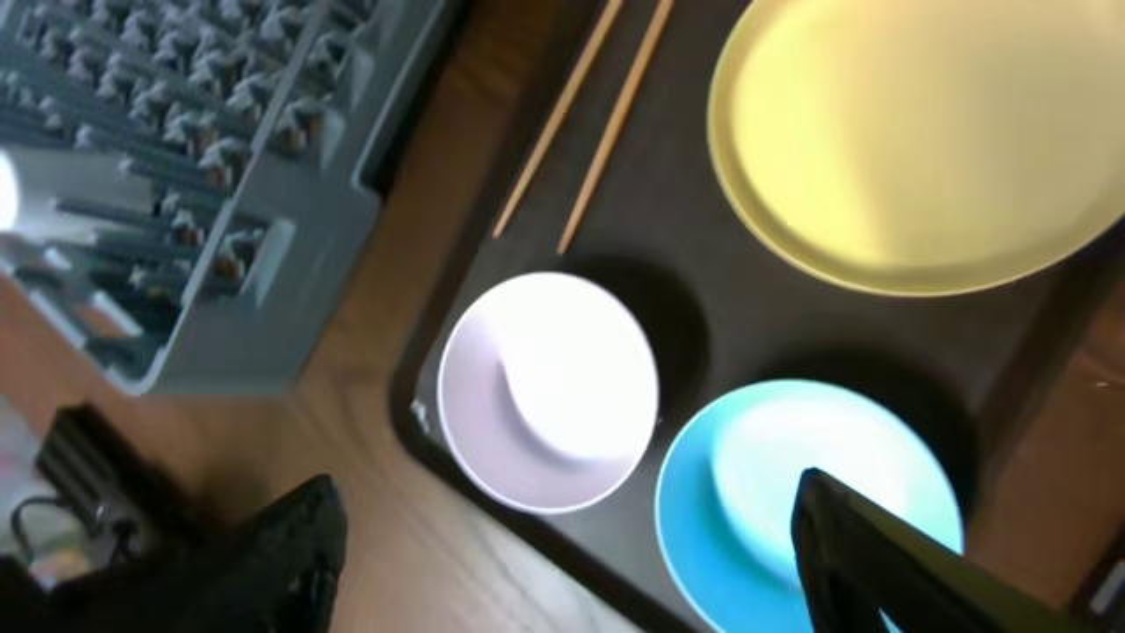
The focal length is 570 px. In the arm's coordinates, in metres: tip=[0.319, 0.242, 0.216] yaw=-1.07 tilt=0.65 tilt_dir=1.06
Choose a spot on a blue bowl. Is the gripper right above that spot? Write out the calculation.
Blue bowl: at (740, 596)
Where the gripper would land: (704, 431)
Error right in the image ≈ 0.013 m
Error up in the image ≈ -0.078 m
Image right, in the arm's axes = (cos(yaw), sin(yaw)) = (cos(-1.07), sin(-1.07)) = (0.480, -0.877)
Image up, in the arm's axes = (-sin(yaw), cos(yaw)) = (0.877, 0.480)
Move = error right × image right + error up × image up = 0.013 × (0.480, -0.877) + (-0.078) × (0.877, 0.480) = (-0.062, -0.049) m
Target = tip + move = (0.319, 0.242) + (-0.062, -0.049) = (0.257, 0.193) m
Distance to move = √((-0.062)² + (-0.049)²) = 0.079 m
Lined up (within 0.02 m)? 0.079 ≥ 0.02, so no
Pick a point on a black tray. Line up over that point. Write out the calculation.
Black tray: at (955, 357)
Where the gripper would land: (704, 431)
Error right in the image ≈ 0.109 m
Error up in the image ≈ 0.035 m
Image right, in the arm's axes = (cos(yaw), sin(yaw)) = (cos(-1.07), sin(-1.07)) = (0.480, -0.877)
Image up, in the arm's axes = (-sin(yaw), cos(yaw)) = (0.877, 0.480)
Move = error right × image right + error up × image up = 0.109 × (0.480, -0.877) + 0.035 × (0.877, 0.480) = (0.083, -0.079) m
Target = tip + move = (0.319, 0.242) + (0.083, -0.079) = (0.402, 0.163) m
Distance to move = √(0.083² + (-0.079)²) = 0.115 m
Lined up before moving (within 0.02 m)? 0.115 ≥ 0.02, so no
